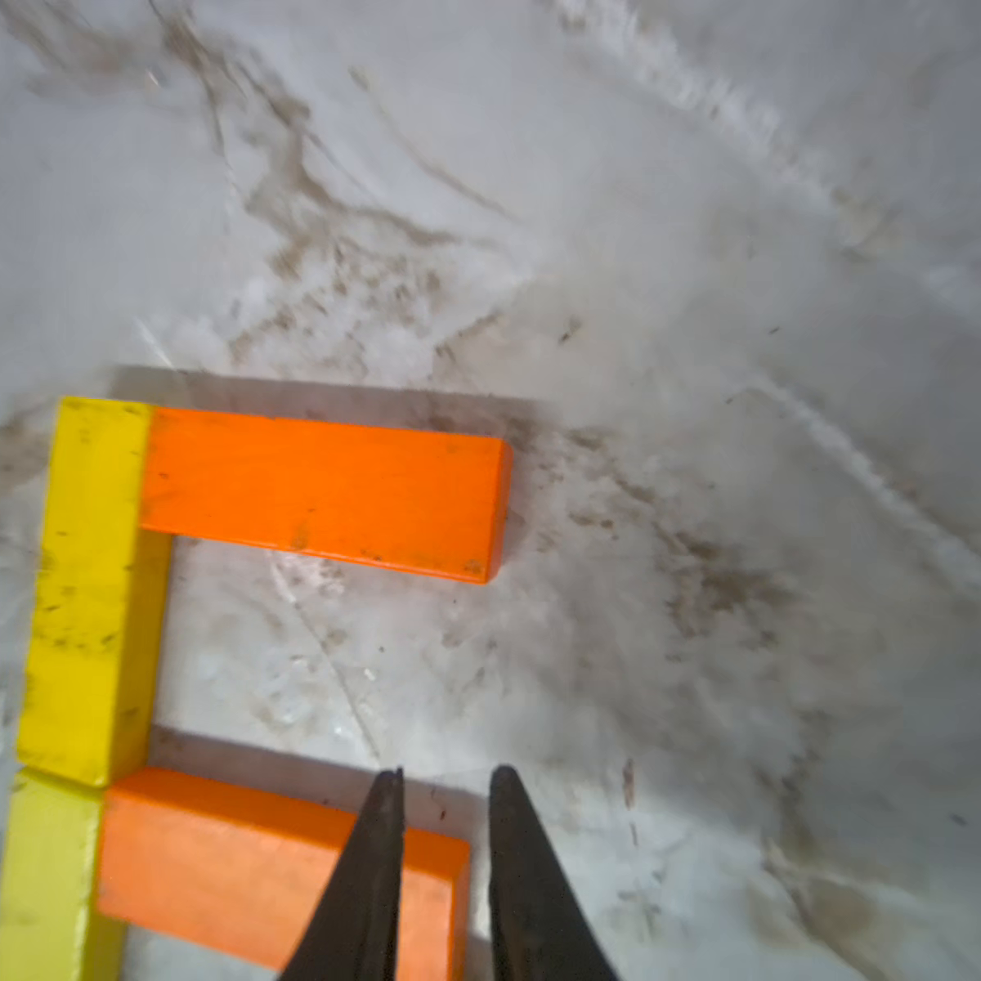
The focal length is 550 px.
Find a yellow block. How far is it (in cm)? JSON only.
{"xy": [85, 723], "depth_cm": 13.6}
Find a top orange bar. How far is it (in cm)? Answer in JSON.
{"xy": [396, 499], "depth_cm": 11.9}
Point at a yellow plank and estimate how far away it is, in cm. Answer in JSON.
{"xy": [58, 942], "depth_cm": 13.5}
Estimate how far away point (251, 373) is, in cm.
14.6
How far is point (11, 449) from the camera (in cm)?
16.6
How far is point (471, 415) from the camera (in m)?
0.13
